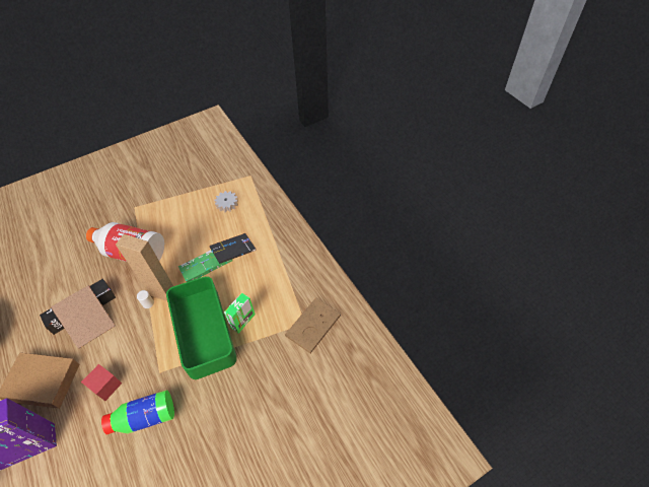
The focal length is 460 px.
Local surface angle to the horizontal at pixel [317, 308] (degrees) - 1°
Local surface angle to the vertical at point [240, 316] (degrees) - 1°
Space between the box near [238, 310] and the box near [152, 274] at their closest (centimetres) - 13 centimetres
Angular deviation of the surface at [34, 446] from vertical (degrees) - 0°
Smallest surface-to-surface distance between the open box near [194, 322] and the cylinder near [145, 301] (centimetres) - 4 centimetres
